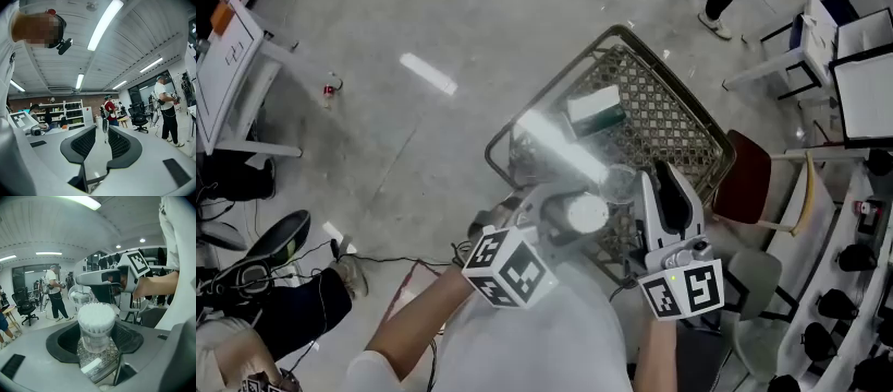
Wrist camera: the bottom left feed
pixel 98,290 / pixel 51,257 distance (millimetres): 4722
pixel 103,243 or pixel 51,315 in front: pixel 51,315
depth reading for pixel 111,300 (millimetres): 160
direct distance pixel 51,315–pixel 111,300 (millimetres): 2389
